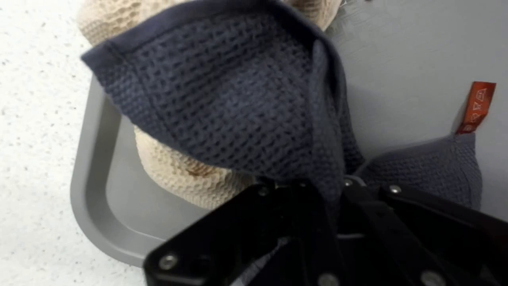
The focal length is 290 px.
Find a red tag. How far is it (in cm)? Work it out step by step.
Position in the image: (476, 105)
Opposite edges: (468, 133), (485, 82)
Size in the image = √((485 - 468)² + (133 - 82)²) = 54 px
Physical size ≈ 3.9 cm
Distance = focal length · physical size / size in the image = 290 · 3.9 / 54 = 20.9 cm
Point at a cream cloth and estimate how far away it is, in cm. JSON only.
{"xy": [178, 171], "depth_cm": 18.7}
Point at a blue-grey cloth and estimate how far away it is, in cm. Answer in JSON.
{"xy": [238, 95], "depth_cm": 12.5}
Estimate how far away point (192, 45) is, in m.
0.116
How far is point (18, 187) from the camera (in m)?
0.239
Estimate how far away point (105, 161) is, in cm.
22.6
